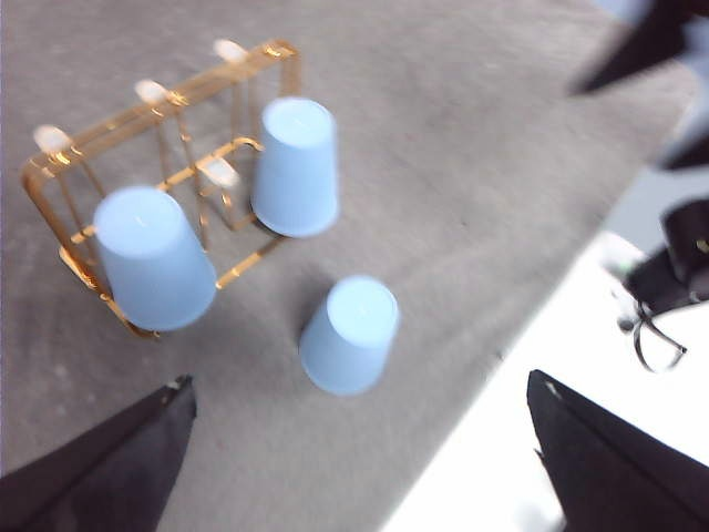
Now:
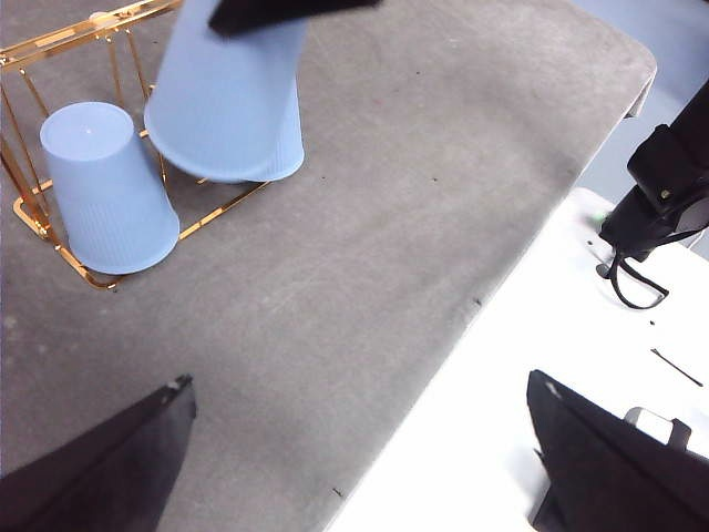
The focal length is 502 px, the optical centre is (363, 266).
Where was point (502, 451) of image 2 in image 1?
[512, 510]
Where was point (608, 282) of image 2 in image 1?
[629, 338]
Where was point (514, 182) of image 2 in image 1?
[542, 226]
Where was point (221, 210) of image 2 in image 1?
[255, 255]
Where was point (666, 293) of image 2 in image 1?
[684, 350]
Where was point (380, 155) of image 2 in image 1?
[410, 197]
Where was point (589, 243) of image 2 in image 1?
[613, 294]
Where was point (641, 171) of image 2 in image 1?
[671, 238]
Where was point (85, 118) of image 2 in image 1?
[137, 205]
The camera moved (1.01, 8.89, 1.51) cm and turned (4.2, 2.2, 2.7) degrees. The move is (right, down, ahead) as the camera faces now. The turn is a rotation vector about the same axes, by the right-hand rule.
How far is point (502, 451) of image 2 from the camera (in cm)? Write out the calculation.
In image 1: (512, 510)
Lens distortion: small
With the camera's turn undone = (512, 510) rotated by (-4.2, -2.2, -2.7) degrees = (509, 547)
Disparity in y = 547 − 451 = 96 px
Pixels from centre = 547 − 266 = 281 px
Depth = (focal length × move down − pixels from centre × move ahead) ÷ disparity = (502 × 8.89 − 281 × 1.51) ÷ 96 = (4462.78 − 424.31) ÷ 96 = 4038.47 ÷ 96 = 42.1 cm
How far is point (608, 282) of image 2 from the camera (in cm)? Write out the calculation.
In image 1: (629, 338)
Lens distortion: small
With the camera's turn undone = (629, 338) rotated by (-4.2, -2.2, -2.7) degrees = (612, 362)
Disparity in y = 362 − 282 = 80 px
Pixels from centre = 362 − 266 = 96 px
Depth = (focal length × move down − pixels from centre × move ahead) ÷ disparity = (502 × 8.89 − 96 × 1.51) ÷ 80 = (4462.78 − 144.96) ÷ 80 = 4317.82 ÷ 80 = 54.0 cm
